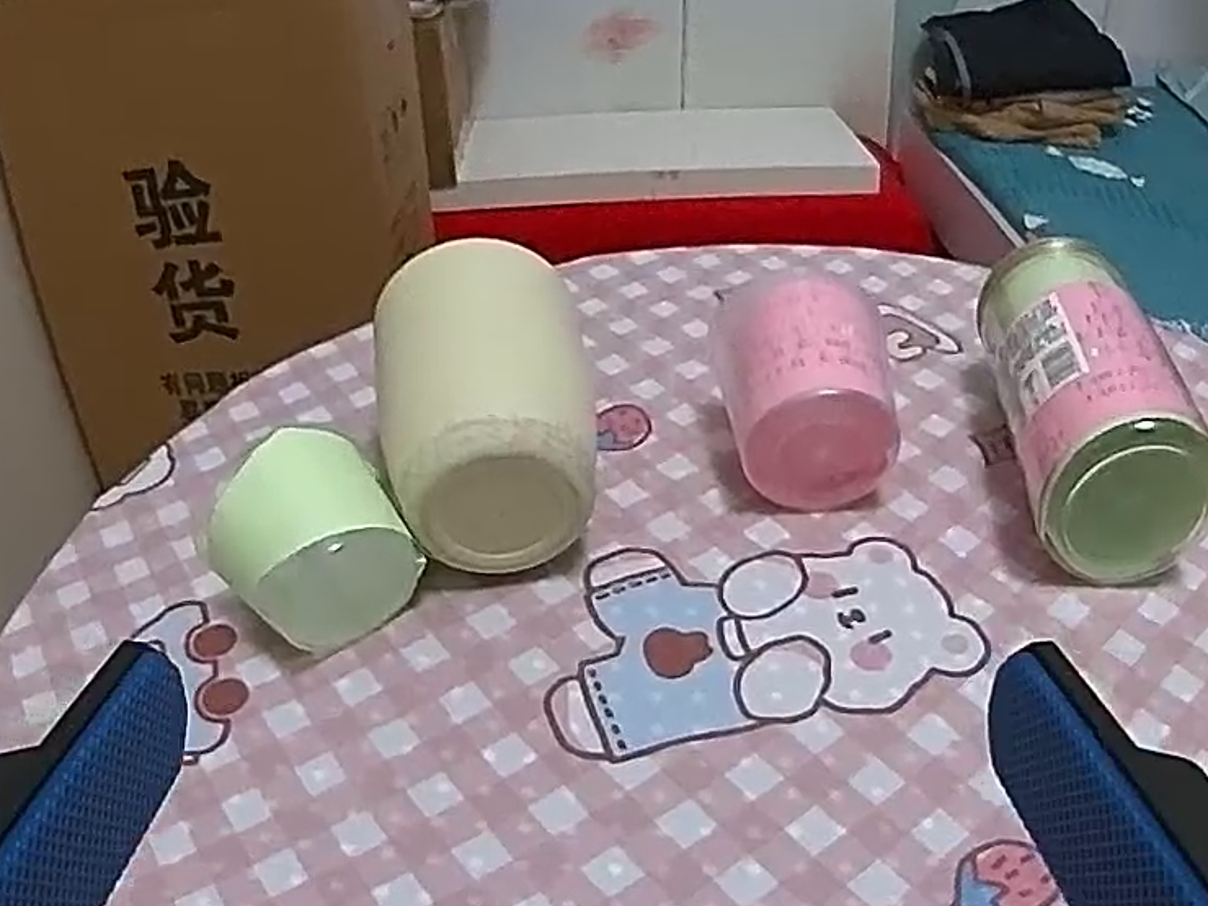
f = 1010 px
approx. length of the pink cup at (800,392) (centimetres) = 8.8
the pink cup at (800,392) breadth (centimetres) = 5.8
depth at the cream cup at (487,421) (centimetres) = 29.9
